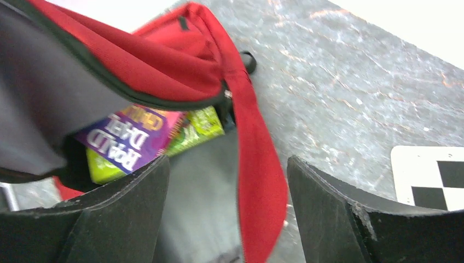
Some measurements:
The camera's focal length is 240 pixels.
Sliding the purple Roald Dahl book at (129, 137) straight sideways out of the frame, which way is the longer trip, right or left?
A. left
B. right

B.

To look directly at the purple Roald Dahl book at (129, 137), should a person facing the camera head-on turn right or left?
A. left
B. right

B.

